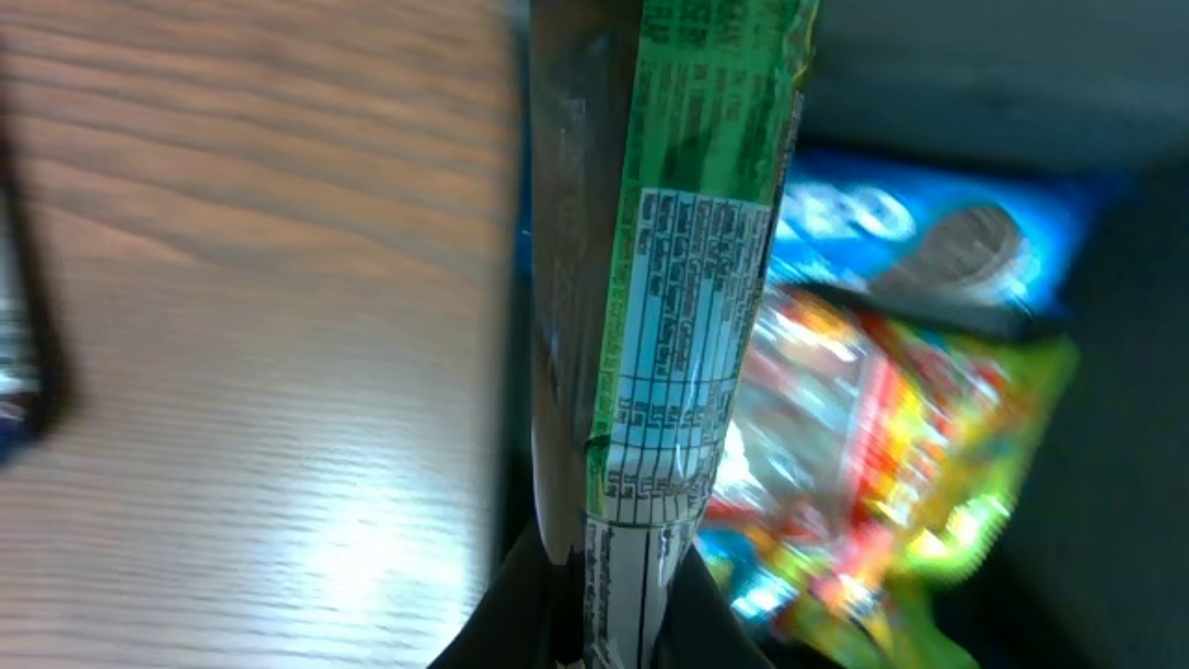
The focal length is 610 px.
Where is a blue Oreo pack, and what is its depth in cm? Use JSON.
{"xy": [894, 225], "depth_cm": 18.2}
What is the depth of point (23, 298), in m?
0.197
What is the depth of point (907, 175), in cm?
18.3
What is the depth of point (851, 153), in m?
0.191
